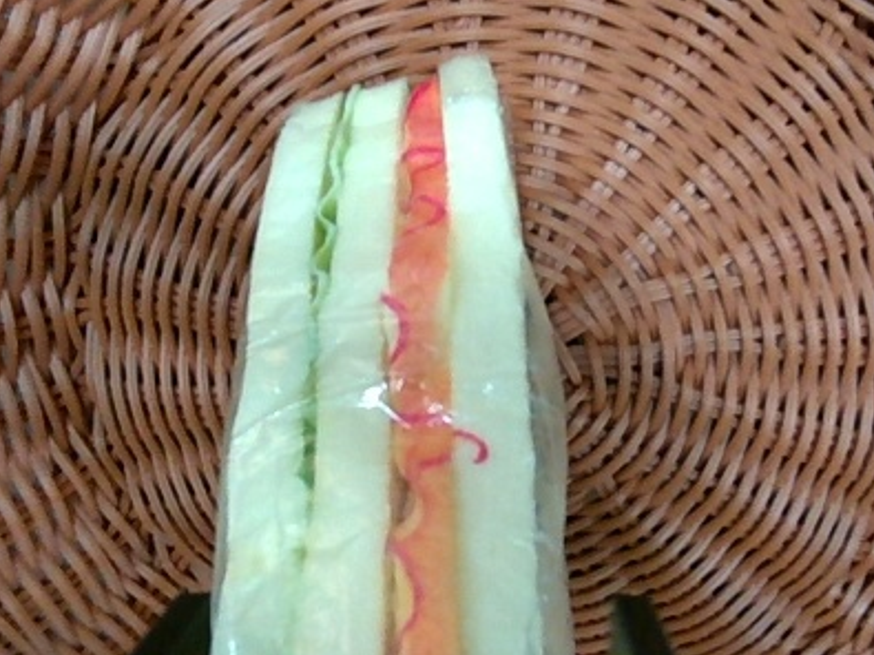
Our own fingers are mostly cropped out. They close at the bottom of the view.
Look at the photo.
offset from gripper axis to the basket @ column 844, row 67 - 9 cm right and 11 cm up.
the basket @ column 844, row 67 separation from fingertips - 15 cm.
